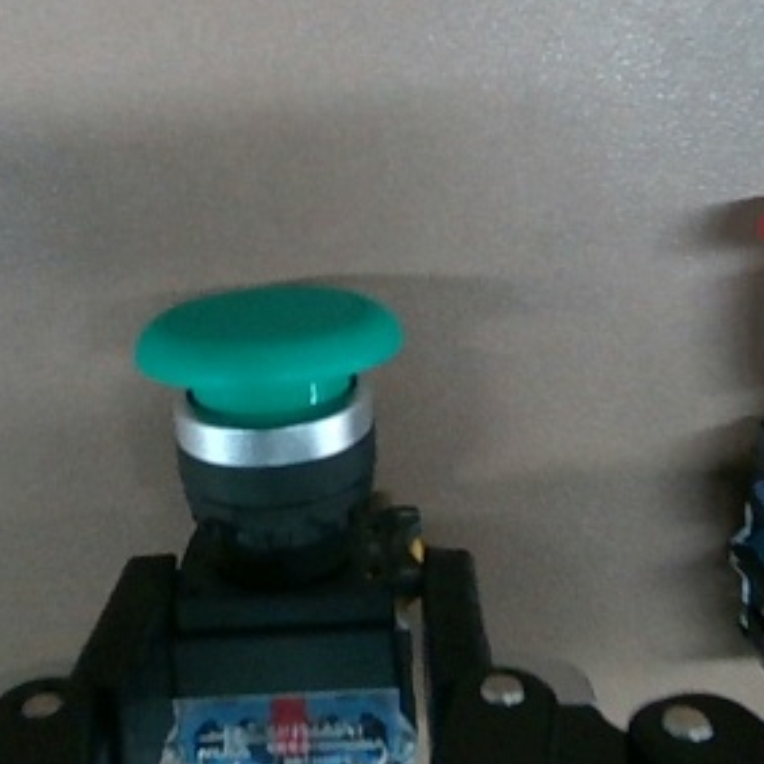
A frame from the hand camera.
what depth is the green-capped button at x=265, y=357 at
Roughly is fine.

Around 0.15 m

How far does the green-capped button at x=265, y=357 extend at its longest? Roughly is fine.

Around 0.04 m

